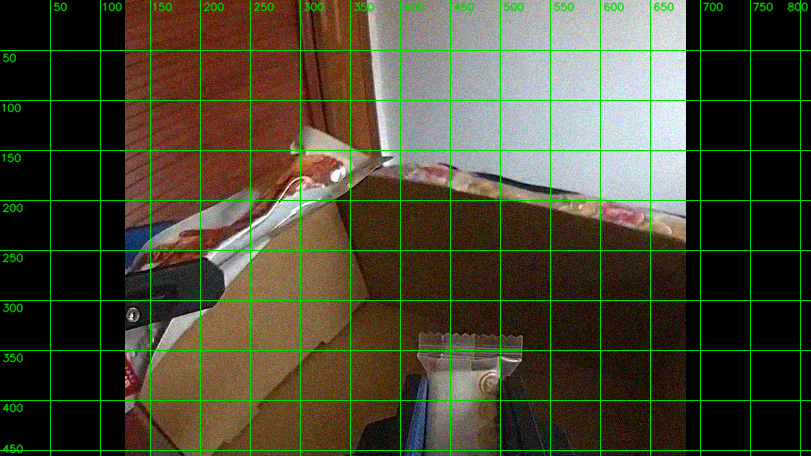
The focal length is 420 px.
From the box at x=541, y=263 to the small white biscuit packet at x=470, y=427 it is 19.2 centimeters.
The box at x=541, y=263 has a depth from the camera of 27.0 centimeters.
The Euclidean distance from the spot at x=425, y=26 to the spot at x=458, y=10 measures 19.4 centimeters.
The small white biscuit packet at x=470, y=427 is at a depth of 9.5 centimeters.
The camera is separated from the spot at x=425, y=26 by 185.4 centimeters.
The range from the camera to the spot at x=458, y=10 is 172.9 centimeters.
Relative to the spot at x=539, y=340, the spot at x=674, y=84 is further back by 106.3 centimeters.
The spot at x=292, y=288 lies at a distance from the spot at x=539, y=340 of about 19.7 centimeters.
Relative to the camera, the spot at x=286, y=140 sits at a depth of 103.7 centimeters.
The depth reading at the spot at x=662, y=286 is 22.3 centimeters.
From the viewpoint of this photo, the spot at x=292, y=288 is 32.1 centimeters away.
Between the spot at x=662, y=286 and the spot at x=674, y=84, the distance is 158.9 centimeters.
